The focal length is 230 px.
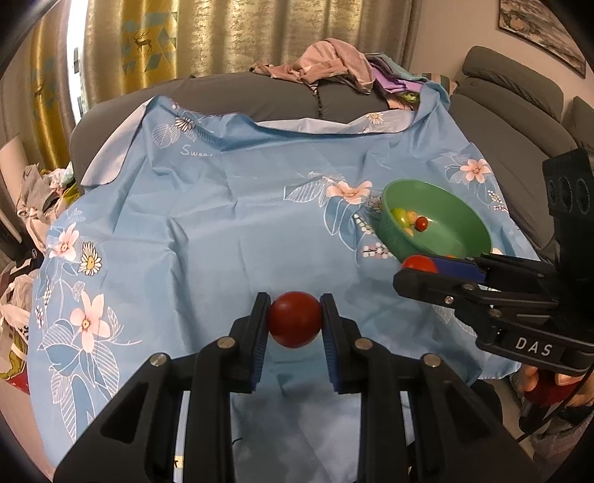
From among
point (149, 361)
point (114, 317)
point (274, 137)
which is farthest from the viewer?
point (274, 137)

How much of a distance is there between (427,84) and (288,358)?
90.2 centimetres

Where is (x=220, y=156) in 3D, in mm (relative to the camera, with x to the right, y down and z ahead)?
(-192, -214, 514)

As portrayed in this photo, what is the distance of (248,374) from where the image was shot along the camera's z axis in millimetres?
66

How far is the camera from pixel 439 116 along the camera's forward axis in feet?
2.060

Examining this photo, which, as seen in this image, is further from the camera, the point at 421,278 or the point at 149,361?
the point at 421,278

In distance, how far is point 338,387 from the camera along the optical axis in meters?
0.066

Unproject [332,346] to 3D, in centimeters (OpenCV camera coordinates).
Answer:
(1.3, 3.9, 7.9)

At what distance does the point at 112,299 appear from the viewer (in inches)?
8.87

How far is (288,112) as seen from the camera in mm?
575

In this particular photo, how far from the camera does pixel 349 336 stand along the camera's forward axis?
83mm

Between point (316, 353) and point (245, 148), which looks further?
point (245, 148)

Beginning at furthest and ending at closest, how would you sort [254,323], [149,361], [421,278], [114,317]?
[114,317]
[421,278]
[254,323]
[149,361]

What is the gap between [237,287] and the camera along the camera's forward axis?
276 millimetres

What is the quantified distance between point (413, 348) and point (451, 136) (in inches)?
30.59

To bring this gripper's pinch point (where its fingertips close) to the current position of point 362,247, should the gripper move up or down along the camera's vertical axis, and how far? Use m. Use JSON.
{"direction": "up", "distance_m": 0.029}

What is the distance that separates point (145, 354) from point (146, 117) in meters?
0.522

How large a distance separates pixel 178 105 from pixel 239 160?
21.3 cm

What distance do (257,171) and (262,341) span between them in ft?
1.413

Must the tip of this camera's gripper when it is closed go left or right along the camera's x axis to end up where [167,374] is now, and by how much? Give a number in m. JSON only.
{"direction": "left", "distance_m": 0.043}

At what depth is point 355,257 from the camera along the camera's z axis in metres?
0.321

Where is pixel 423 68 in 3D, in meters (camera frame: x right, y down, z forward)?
(0.795, -1.100, 0.951)

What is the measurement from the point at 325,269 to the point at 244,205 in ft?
0.533

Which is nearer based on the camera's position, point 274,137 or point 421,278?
point 421,278

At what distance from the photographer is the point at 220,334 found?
0.229 meters

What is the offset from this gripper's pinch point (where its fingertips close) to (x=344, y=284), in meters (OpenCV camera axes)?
(0.061, 0.020, 0.160)

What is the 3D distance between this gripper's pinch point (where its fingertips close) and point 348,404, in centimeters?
13.0
